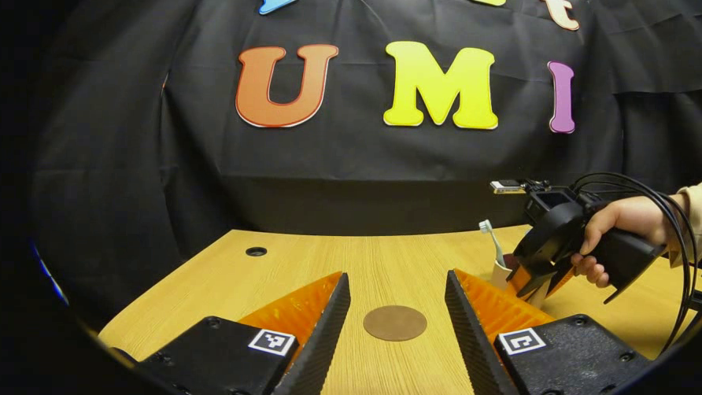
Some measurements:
estimated depth of point x=273, y=86:
59.6cm
measured depth of point x=546, y=119:
58.8cm
distance camera to point x=574, y=238:
17.2cm
point-to-point distance point x=323, y=171–point x=207, y=231:
41.5cm
measured depth of point x=556, y=162:
61.1cm
Euclidean point x=546, y=119–point x=556, y=162:
16.5cm
